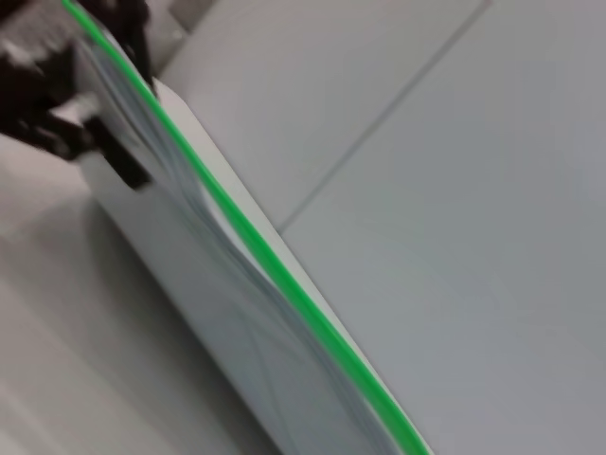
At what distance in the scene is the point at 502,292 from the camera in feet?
1.28

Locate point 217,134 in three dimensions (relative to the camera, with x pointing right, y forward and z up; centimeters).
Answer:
(-10.6, 65.9, 10.9)

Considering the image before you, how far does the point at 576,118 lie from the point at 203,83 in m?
0.46

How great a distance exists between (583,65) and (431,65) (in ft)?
0.39

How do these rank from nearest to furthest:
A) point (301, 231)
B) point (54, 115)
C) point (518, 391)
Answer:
1. point (54, 115)
2. point (518, 391)
3. point (301, 231)

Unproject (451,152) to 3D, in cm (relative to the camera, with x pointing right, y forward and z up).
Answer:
(11.0, 44.7, 6.0)

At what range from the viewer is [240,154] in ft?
2.04

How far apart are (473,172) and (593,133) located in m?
0.08

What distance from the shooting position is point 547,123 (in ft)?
1.32

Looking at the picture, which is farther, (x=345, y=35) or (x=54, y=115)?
(x=345, y=35)

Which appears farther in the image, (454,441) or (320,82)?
(320,82)

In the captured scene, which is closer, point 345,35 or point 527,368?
point 527,368

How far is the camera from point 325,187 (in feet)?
1.72

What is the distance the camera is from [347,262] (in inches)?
19.00

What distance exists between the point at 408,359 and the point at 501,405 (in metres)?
0.07

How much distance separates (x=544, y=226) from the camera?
1.263 ft

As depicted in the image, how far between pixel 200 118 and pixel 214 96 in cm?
3.2

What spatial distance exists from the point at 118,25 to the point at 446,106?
1.036 feet

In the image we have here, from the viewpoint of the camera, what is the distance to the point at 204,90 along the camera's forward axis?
0.70m

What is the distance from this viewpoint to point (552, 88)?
1.345 feet

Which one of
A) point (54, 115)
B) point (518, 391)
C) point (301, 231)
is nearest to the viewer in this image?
point (54, 115)

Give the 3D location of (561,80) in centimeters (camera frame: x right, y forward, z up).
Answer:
(17.7, 40.8, 10.5)

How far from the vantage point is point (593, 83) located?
0.39 metres
